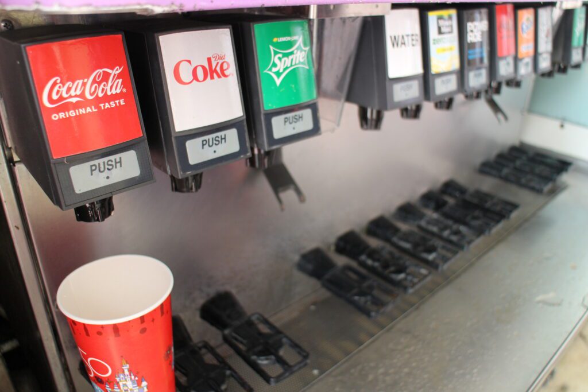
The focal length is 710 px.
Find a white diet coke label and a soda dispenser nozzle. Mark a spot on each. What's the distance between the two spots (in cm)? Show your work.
White diet coke label: pixel (200, 78), depth ≈ 60.0 cm
Soda dispenser nozzle: pixel (95, 210), depth ≈ 62.4 cm
Gap across the image ≈ 14.7 cm
Depth gap = 62.4 - 60.0 = 2.4 cm
Straight-line distance = sqrt(gap across the image^2 + depth gap^2) = sqrt(14.7^2 + 2.4^2) = 14.9 cm
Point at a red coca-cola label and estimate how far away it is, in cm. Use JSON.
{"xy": [84, 94], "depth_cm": 54.3}
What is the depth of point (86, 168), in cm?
56.3
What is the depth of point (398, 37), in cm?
78.7
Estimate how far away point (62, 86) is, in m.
0.533
